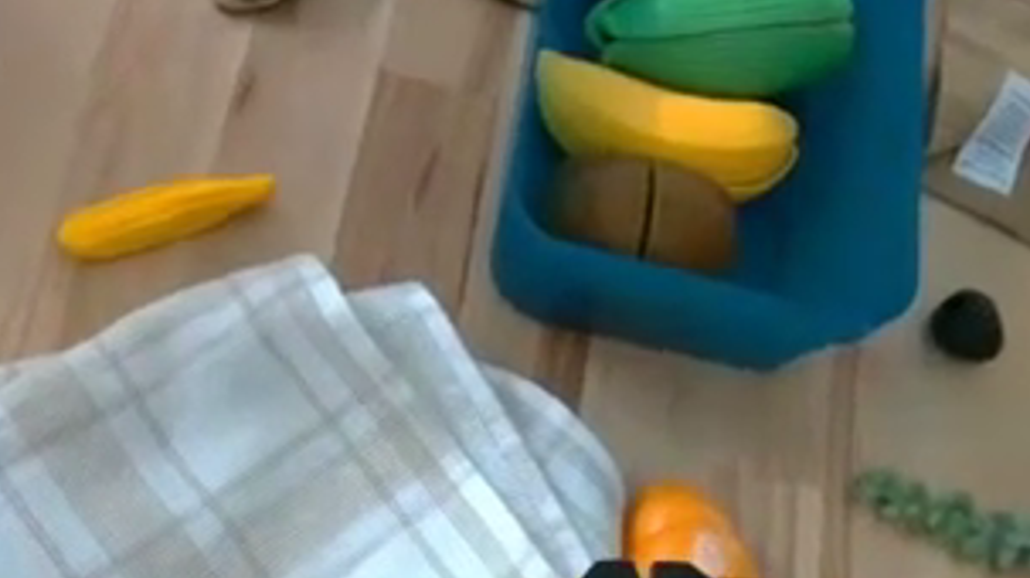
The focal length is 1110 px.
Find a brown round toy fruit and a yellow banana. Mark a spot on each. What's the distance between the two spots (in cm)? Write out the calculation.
Brown round toy fruit: pixel (640, 209), depth ≈ 33.1 cm
Yellow banana: pixel (151, 215), depth ≈ 32.8 cm
Gap in the image plane ≈ 14.6 cm
Depth gap = 33.1 - 32.8 = 0.3 cm
Distance = √(gap in the image plane² + depth gap²) = √(14.6² + 0.3²) = 14.6 cm
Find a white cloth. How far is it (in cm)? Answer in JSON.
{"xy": [158, 569], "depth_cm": 28.6}
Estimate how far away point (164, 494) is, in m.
0.291
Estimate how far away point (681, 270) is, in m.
0.332
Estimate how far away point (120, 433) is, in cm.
28.9
